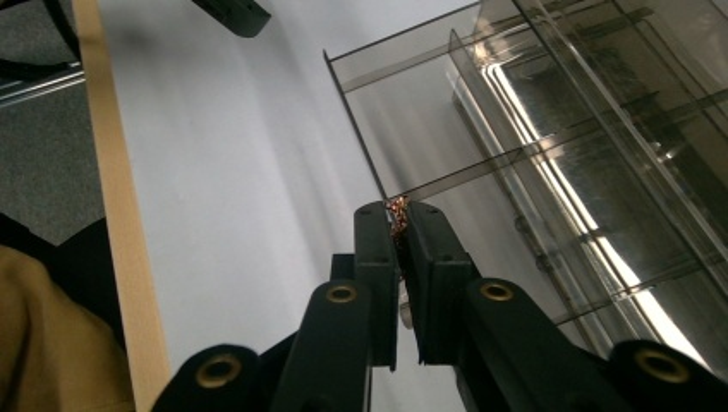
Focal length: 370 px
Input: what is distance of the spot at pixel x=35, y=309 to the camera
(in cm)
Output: Its depth is about 28.1 cm.
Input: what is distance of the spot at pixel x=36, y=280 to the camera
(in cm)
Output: Its depth is about 29.2 cm.
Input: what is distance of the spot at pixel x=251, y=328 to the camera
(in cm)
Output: Its depth is about 22.6 cm.
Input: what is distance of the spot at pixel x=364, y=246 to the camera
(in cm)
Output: Its depth is about 8.5 cm.
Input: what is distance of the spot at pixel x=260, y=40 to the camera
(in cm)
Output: Its depth is about 30.0 cm.
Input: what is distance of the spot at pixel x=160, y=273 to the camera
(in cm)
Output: Its depth is about 23.9 cm.
